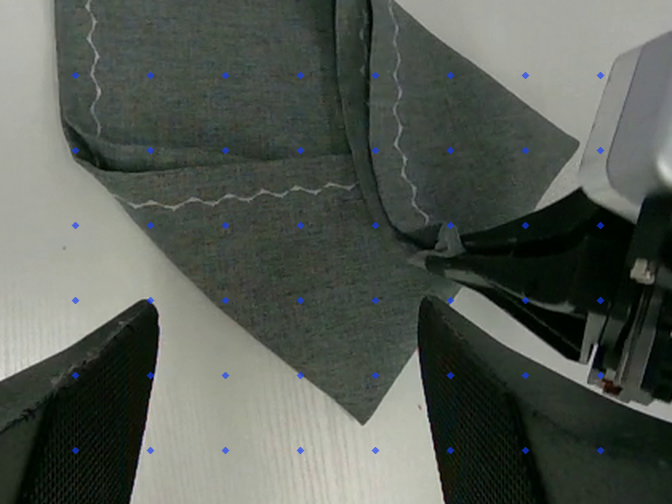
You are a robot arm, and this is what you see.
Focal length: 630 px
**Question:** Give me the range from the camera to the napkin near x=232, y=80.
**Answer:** Approximately 15.2 inches.

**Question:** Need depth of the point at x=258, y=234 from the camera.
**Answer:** The point at x=258, y=234 sits about 14.6 inches away.

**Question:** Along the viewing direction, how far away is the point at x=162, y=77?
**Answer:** About 14.7 inches from the camera.

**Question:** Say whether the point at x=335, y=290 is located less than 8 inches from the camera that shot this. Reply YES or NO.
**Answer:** NO.

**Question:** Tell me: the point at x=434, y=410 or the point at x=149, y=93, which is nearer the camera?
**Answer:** The point at x=434, y=410 is closest.

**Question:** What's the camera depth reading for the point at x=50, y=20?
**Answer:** Close to 14.1 inches.

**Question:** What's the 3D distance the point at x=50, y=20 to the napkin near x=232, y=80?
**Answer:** Approximately 4.5 inches.

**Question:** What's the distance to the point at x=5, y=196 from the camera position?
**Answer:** The depth is 13.3 inches.

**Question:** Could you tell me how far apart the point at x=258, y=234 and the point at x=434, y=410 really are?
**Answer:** 9.8 inches or so.

